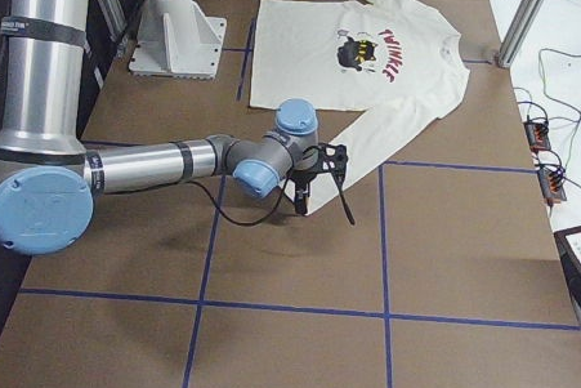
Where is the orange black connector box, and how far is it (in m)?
(536, 132), 1.382 m
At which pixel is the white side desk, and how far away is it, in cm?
(562, 57), 162.0 cm
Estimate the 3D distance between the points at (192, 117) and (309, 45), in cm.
44.7
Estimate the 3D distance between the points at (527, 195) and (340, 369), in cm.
63.5
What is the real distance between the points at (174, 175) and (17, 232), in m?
0.333
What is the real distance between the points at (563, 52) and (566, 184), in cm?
58.1
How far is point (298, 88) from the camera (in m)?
1.383
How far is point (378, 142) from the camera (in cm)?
127.0
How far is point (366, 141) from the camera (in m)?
1.269
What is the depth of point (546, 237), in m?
1.115
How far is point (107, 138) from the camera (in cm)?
127.5
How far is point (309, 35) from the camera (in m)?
1.523
